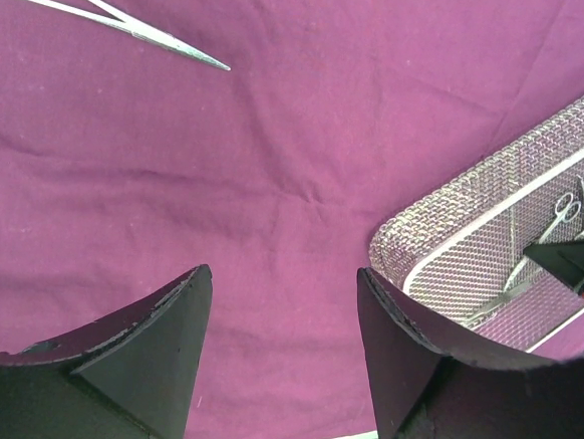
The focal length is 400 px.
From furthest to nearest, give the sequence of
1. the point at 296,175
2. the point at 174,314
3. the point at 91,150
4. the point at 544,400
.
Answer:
the point at 296,175
the point at 91,150
the point at 174,314
the point at 544,400

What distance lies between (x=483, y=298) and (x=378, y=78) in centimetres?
32.4

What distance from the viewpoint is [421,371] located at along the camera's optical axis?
0.071 m

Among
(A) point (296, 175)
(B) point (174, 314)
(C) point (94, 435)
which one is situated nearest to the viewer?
(C) point (94, 435)

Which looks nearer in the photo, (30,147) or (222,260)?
(30,147)

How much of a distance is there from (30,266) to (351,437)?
0.438 m

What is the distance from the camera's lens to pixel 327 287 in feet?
1.172

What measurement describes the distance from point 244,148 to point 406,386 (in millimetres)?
210

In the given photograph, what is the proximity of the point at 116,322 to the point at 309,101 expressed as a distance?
0.213m

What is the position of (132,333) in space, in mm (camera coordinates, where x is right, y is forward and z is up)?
(-34, 84, -24)

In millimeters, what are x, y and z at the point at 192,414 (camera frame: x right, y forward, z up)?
(-93, 363, -181)

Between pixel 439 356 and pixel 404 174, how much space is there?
0.283 m

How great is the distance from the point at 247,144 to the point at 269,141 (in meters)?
0.016

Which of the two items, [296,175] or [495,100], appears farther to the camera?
[495,100]

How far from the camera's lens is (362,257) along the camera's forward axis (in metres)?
0.357

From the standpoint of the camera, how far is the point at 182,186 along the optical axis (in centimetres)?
25.9

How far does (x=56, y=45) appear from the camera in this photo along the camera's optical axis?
20.1cm

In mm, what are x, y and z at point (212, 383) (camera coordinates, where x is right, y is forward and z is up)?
(-72, 354, -148)

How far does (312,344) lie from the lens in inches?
15.12

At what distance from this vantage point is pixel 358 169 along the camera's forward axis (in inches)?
12.27

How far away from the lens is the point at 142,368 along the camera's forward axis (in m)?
0.085

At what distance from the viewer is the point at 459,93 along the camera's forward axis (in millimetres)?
318

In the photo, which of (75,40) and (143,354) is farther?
(75,40)
